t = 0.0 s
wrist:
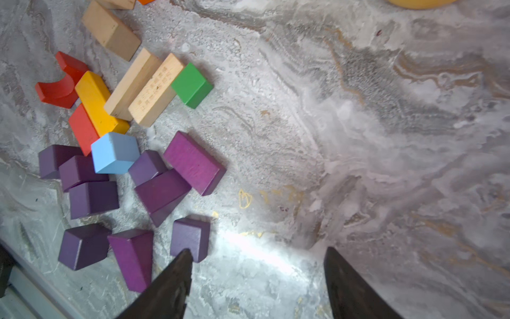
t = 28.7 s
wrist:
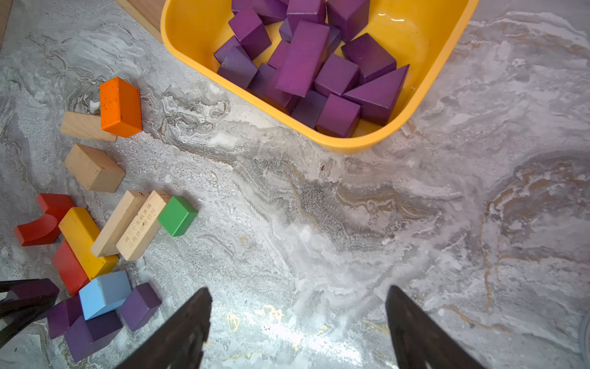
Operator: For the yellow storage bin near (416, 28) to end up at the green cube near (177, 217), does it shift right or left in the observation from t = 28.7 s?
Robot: left
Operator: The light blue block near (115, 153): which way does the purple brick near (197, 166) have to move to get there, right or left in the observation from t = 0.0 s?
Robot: left
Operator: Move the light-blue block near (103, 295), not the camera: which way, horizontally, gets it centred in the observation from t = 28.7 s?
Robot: right
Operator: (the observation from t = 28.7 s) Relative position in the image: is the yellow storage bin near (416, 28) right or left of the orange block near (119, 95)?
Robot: right
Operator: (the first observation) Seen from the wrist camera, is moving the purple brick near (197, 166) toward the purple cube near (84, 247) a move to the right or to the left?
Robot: left
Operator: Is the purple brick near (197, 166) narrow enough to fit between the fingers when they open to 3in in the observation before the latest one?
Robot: yes
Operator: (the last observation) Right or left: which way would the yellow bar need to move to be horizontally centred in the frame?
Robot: right
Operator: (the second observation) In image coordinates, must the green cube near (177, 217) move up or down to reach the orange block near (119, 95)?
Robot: up
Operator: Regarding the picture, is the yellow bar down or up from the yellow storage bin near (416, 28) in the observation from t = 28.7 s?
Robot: down
